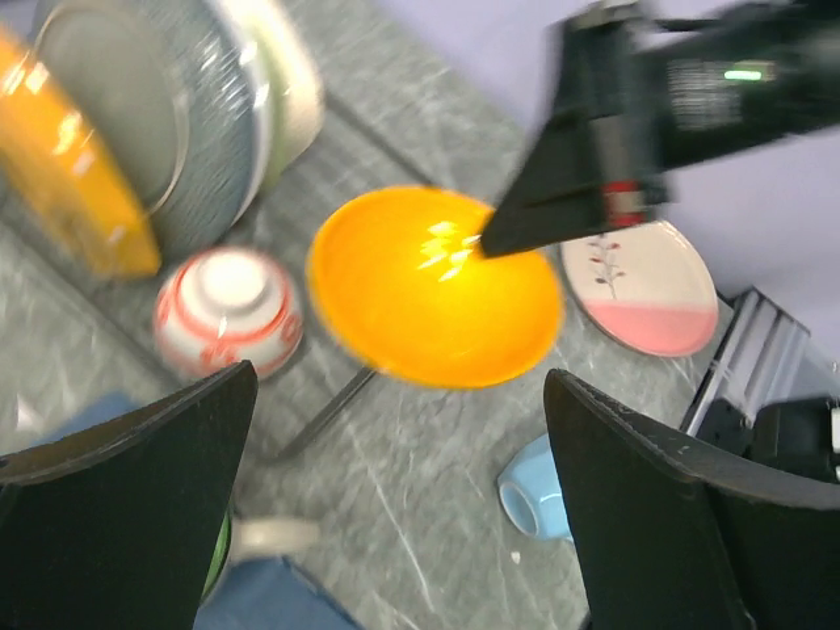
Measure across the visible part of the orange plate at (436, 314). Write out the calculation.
Physical size ≈ 12.4 cm
Edge pixels: (341, 208), (523, 372)
Size in the image = √((523 − 341)² + (372 − 208)²) = 245 px
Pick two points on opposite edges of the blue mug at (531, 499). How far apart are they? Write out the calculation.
Physical size ≈ 6.5 cm
Edge pixels: (520, 451), (541, 538)
Size in the image = √((541 − 520)² + (538 − 451)²) = 89 px
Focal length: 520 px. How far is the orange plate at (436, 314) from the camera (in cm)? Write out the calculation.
Depth = focal length × physical size ÷ size in the image = 520 × 12.4 ÷ 245 = 26.3 cm
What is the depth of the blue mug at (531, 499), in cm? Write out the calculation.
Depth = focal length × physical size ÷ size in the image = 520 × 6.5 ÷ 89 = 38.0 cm
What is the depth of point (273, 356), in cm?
38.8
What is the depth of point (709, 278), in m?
0.628
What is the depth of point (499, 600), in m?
0.402
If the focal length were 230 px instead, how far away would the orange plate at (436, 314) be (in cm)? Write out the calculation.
Depth = focal length × physical size ÷ size in the image = 230 × 12.4 ÷ 245 = 11.6 cm
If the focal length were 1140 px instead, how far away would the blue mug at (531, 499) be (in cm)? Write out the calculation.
Depth = focal length × physical size ÷ size in the image = 1140 × 6.5 ÷ 89 = 83.3 cm
